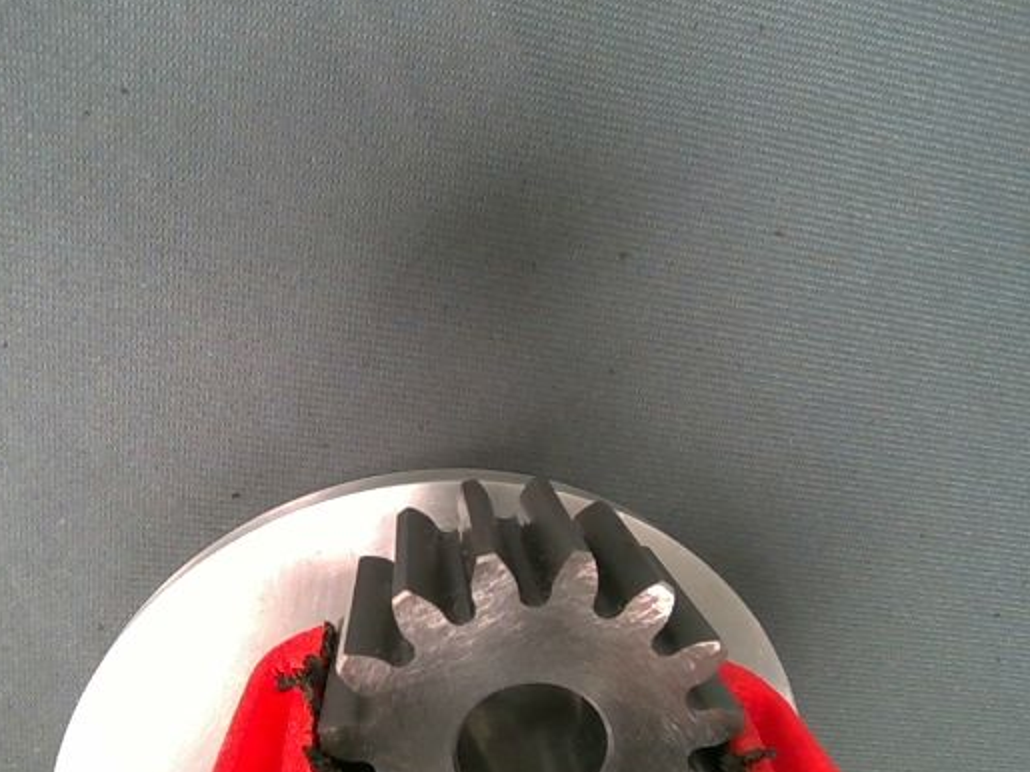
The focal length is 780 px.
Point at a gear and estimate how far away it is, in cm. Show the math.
Position in the image: (529, 697)
Opposite edges: (338, 654), (704, 748)
Span in pixels = √((704 - 338)² + (748 - 654)²) = 378 px
Actual span ≈ 3.8 cm
Depth = focal length · actual span / span in pixels = 780 · 3.8 / 378 = 7.8 cm
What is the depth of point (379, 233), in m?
0.118
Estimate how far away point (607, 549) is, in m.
0.083
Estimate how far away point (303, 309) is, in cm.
11.9
